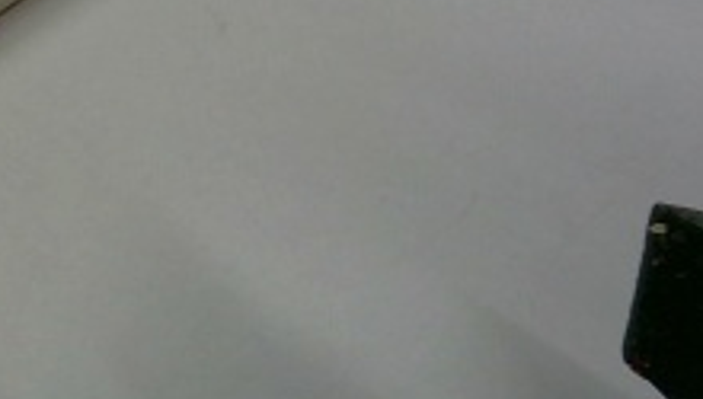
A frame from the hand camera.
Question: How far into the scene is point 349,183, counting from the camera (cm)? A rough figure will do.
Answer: 14 centimeters

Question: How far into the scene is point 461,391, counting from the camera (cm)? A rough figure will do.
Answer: 12 centimeters

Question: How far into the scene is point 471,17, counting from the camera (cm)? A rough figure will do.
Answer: 17 centimeters

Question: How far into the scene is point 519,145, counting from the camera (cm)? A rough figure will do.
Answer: 15 centimeters

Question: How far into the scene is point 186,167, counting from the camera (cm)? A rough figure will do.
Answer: 15 centimeters

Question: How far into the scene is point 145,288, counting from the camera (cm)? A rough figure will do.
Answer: 13 centimeters

